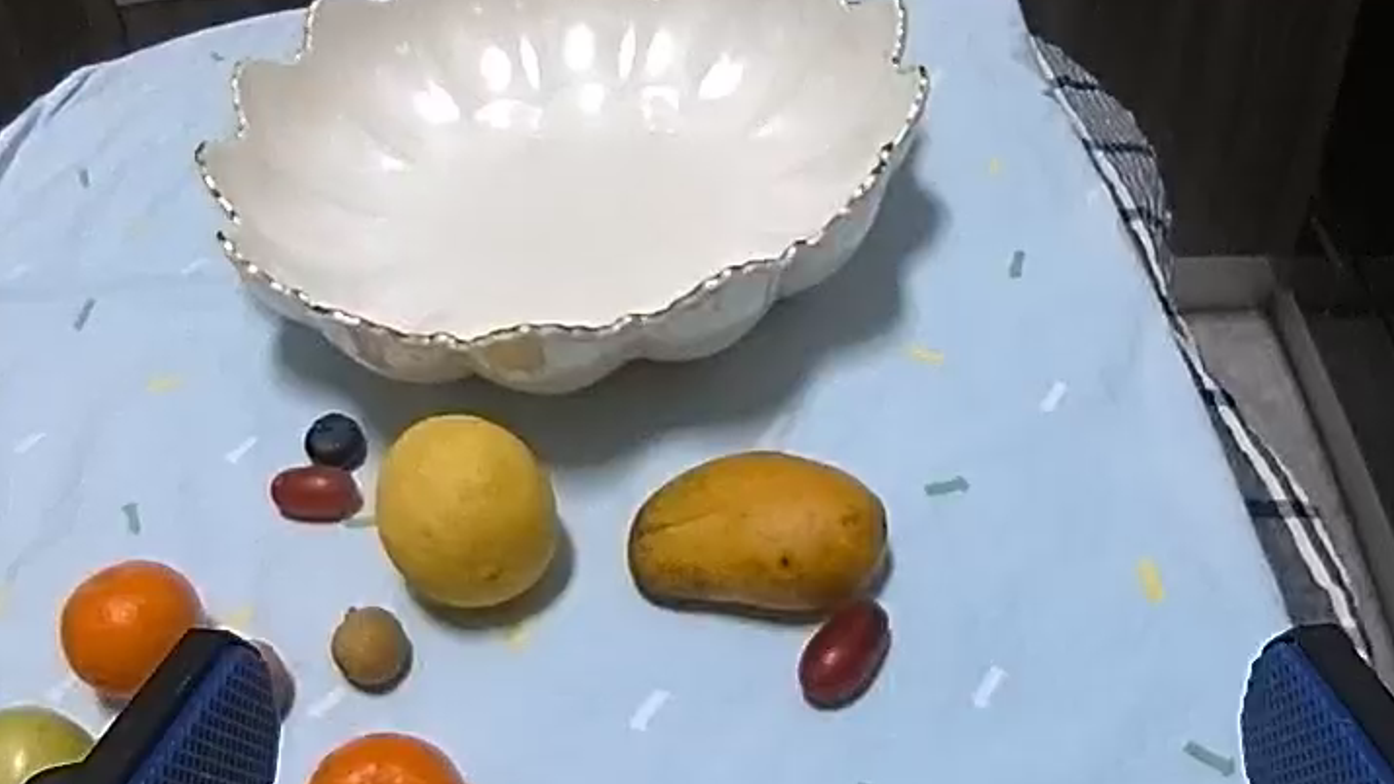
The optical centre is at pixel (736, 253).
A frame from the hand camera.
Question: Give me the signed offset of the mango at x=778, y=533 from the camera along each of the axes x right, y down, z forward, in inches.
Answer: 0.3, 2.7, 13.2

